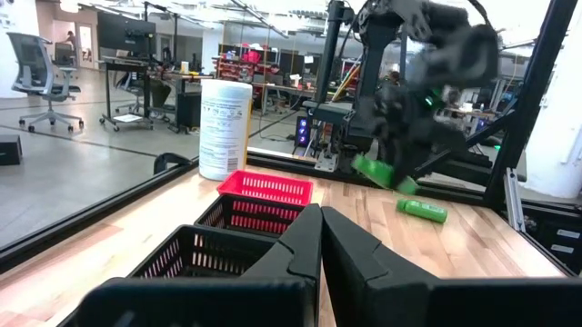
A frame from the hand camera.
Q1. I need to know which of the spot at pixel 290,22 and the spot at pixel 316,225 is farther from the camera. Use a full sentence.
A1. Looking at the spot at pixel 290,22 and the spot at pixel 316,225, the one further back is the spot at pixel 290,22.

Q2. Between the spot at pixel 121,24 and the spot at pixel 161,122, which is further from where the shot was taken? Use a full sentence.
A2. Depth comparison of the spot at pixel 161,122 and the spot at pixel 121,24: the farther is the spot at pixel 161,122.

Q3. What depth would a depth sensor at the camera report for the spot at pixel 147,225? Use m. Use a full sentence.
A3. In camera coordinates, the spot at pixel 147,225 has a depth of 0.45 meters.

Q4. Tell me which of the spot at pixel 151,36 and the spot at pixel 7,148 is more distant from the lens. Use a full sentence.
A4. Out of the spot at pixel 151,36 and the spot at pixel 7,148, the one further from the camera is the spot at pixel 151,36.

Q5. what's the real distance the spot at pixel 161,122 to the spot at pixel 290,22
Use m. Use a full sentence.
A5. A string stretched from the spot at pixel 161,122 to the spot at pixel 290,22 would measure 2.22 meters.

